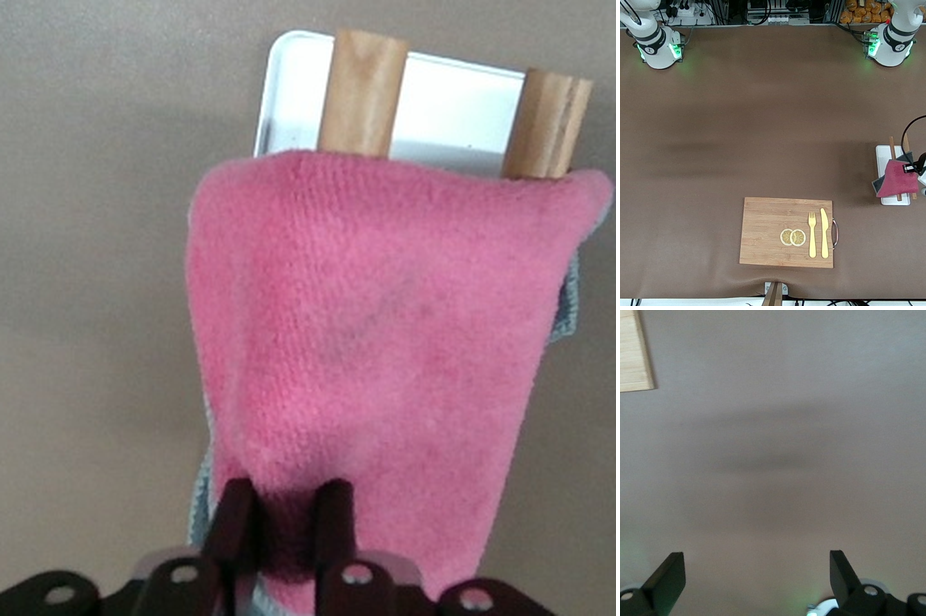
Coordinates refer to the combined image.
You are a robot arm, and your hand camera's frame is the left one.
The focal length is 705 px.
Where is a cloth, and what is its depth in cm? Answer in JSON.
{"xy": [379, 330], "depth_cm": 14.6}
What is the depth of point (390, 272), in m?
0.142
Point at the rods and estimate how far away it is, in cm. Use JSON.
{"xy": [367, 86], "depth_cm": 13.3}
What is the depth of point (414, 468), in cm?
16.3
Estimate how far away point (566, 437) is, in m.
0.295
